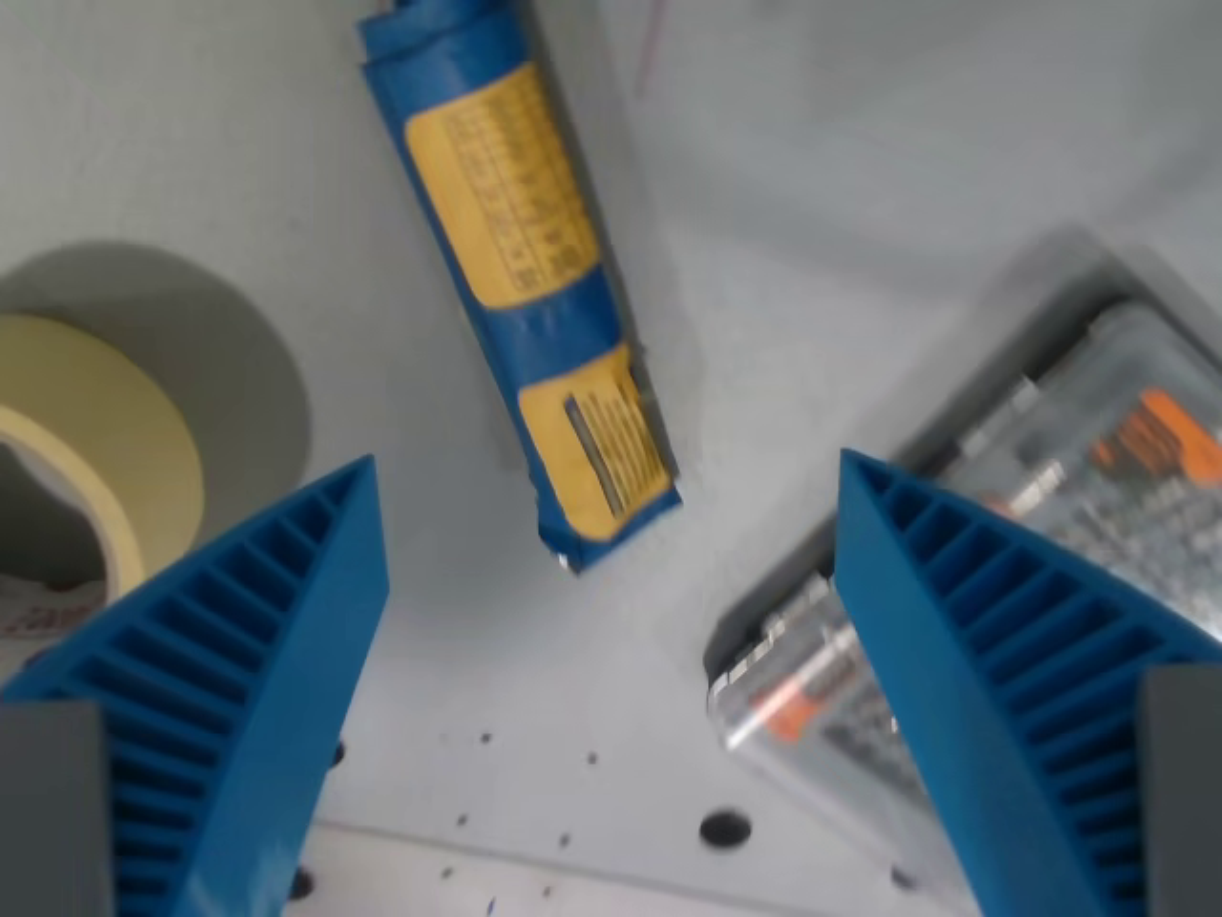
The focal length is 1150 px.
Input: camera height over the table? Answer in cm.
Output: The camera is at 30 centimeters.
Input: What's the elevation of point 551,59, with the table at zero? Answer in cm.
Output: It's 0 centimeters up.
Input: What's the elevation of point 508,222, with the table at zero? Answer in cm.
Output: Its height is 3 centimeters.
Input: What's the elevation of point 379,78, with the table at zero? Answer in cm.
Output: It's 2 centimeters up.
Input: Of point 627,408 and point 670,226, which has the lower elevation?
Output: Point 670,226 is lower.
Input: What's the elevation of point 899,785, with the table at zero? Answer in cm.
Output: It's 2 centimeters up.
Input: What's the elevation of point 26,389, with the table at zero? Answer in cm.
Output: It's 4 centimeters up.
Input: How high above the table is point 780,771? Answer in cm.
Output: It's 2 centimeters up.
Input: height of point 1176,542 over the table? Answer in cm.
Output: It's 2 centimeters up.
